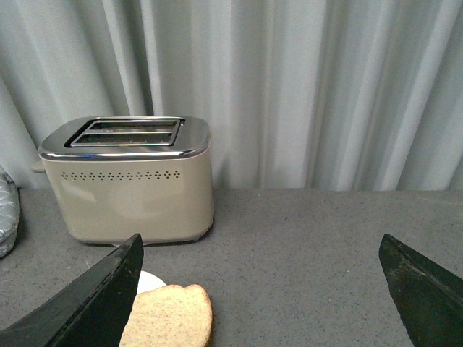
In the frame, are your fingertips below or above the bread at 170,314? above
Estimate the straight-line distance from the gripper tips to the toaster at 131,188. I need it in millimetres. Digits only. 360
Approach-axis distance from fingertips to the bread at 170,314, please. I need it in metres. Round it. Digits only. 0.15
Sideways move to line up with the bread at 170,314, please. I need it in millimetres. left: 85
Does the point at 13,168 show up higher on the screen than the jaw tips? yes
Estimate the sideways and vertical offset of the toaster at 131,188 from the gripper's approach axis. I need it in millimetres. left: 157, down: 158
